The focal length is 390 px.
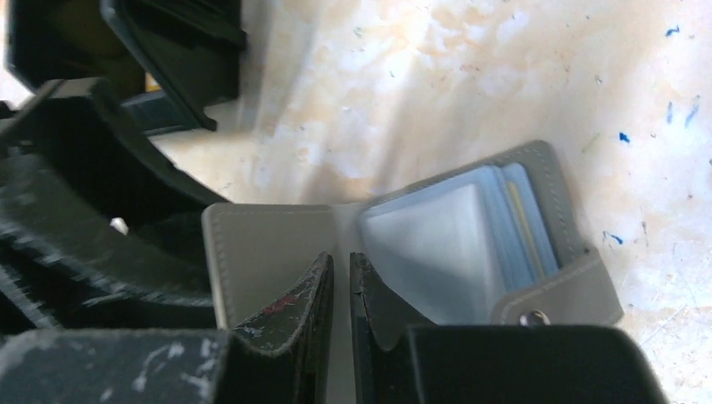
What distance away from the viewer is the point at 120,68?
269 mm

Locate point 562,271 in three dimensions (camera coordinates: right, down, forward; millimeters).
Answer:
(61, 21, 114)

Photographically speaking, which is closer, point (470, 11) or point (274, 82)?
point (470, 11)

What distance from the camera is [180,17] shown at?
186mm

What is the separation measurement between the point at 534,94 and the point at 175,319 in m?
0.150

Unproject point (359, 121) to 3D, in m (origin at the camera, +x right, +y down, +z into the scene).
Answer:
(0.001, -0.039, 0.186)

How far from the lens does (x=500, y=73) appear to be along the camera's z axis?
0.152 metres

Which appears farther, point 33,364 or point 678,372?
point 678,372

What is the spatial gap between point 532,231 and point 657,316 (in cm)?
5.1

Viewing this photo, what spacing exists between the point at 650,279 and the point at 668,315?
0.012m

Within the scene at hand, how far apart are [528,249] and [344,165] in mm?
98

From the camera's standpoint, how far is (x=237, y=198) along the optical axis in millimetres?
228

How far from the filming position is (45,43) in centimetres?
23.6

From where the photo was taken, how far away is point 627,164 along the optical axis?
129 mm

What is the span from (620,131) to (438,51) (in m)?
0.077

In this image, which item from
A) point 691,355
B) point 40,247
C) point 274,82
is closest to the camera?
point 40,247

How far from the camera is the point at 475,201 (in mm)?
125

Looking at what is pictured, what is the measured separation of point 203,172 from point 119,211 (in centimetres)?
10.4

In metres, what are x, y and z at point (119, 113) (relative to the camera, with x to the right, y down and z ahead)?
(-0.085, -0.032, 0.137)

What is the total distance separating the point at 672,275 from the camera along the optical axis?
4.80 inches

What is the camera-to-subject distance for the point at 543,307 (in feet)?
0.346

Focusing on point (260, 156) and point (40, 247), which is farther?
point (260, 156)

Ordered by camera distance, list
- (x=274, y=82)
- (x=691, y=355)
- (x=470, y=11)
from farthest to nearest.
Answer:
(x=274, y=82), (x=470, y=11), (x=691, y=355)
